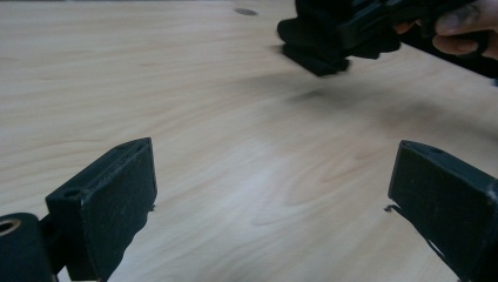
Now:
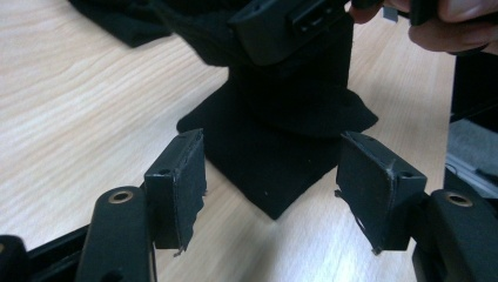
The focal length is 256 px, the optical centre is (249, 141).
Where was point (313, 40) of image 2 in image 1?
moved
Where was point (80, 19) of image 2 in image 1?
[285, 58]
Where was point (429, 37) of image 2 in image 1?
moved
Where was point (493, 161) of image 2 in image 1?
out of view
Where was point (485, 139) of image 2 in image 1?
out of view
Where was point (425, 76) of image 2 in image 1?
out of view
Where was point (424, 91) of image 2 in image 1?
out of view
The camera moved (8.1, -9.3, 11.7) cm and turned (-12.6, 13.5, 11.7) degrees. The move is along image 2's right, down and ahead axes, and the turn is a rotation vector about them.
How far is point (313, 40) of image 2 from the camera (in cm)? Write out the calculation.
Same point in image 1: it moved, so can't triangulate
Estimated depth ≈ 10.3 cm
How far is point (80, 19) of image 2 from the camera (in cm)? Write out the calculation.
Same point in image 1: (285, 58)
Lens distortion: small
Without the rotation = (285, 58) rotated by (12.6, -13.5, -11.7) degrees = (199, -10)
Shift in x = 199 - 80 = 119 px
Pixels from centre = 199 - 249 = -50 px
Depth = (focal length × move right - pixels from centre × move ahead) / shift = (256 × 8.1 - (-50) × 11.7) / 119 = (2073.6 - (-585)) / 119 = 2658.6 / 119 = 22.3 cm
